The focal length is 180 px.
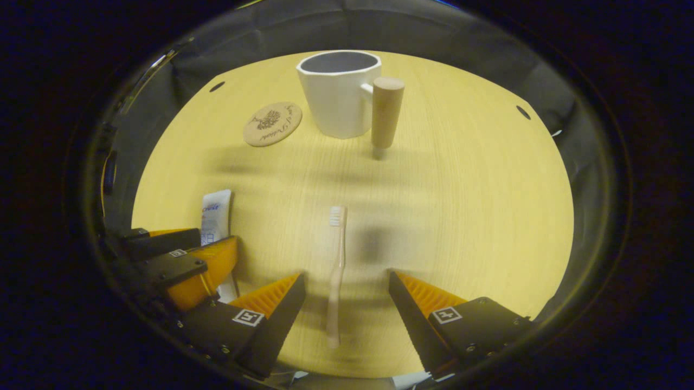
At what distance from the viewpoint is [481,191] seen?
0.18 metres

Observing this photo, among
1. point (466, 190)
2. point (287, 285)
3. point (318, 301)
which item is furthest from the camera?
point (466, 190)

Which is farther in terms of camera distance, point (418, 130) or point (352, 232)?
point (418, 130)

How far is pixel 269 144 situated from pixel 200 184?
142 mm

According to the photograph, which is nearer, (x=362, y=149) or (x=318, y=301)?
(x=318, y=301)

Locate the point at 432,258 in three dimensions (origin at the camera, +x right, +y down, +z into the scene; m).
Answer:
(0.090, 0.072, 0.161)

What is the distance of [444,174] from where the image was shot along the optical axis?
186mm

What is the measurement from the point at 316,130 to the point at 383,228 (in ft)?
0.54

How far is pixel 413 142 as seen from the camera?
20.1cm

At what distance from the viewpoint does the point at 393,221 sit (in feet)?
0.58

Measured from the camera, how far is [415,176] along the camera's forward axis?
188mm

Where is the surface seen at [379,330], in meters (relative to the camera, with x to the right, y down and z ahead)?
(0.035, 0.168, 0.142)

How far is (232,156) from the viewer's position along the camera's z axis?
0.699 feet

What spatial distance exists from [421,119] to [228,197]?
29.0 centimetres

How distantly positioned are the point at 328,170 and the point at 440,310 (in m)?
0.18

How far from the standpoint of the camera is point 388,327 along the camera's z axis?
0.14 m

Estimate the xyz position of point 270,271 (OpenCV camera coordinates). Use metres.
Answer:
(-0.087, 0.092, 0.167)

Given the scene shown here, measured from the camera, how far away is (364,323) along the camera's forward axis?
14.6cm

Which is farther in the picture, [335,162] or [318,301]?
[335,162]

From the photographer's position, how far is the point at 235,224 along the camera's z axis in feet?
0.61

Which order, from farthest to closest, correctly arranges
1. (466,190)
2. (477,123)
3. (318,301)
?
1. (477,123)
2. (466,190)
3. (318,301)

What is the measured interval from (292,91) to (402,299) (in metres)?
0.36

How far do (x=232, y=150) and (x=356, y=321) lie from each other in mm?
311
